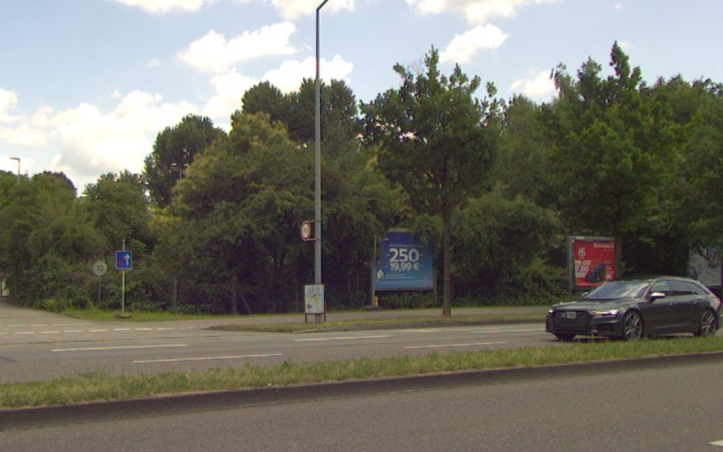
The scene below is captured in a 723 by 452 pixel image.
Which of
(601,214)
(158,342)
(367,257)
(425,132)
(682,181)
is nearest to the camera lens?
(158,342)

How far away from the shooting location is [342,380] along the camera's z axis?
833 cm

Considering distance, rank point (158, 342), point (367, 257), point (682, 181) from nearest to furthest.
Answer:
point (158, 342)
point (367, 257)
point (682, 181)

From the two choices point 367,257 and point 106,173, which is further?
point 106,173

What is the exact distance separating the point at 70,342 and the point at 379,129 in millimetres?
15090

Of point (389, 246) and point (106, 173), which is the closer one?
point (389, 246)

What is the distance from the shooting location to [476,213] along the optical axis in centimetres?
3829

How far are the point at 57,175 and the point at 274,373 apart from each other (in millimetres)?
36380

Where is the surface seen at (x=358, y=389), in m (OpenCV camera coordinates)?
(-0.06, 1.72, 8.31)

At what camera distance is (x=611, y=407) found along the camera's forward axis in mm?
8119

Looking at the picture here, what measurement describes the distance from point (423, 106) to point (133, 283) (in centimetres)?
1492

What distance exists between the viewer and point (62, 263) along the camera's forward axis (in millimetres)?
33385

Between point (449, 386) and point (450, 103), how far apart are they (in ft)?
62.0

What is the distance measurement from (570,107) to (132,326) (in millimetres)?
21737

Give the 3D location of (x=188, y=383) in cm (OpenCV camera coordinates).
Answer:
(-171, 150, 726)

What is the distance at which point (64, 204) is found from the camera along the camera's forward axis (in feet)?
119

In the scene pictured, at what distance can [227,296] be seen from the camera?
108ft

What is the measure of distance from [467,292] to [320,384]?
3167 centimetres

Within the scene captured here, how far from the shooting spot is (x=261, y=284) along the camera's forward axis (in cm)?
3303

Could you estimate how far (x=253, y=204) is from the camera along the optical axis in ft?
100

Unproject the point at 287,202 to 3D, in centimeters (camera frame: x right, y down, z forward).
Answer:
(-316, -93, 3174)

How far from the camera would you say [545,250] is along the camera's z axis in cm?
4887
